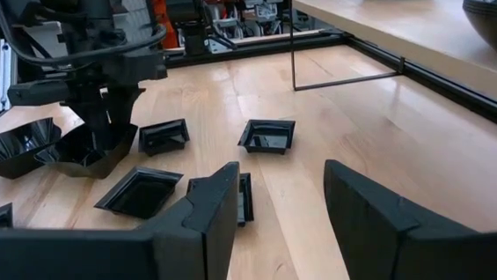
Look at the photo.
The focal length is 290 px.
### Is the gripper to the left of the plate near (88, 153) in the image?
No

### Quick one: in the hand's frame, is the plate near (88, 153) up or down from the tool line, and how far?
0.115 m down

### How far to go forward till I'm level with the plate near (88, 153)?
0.245 m

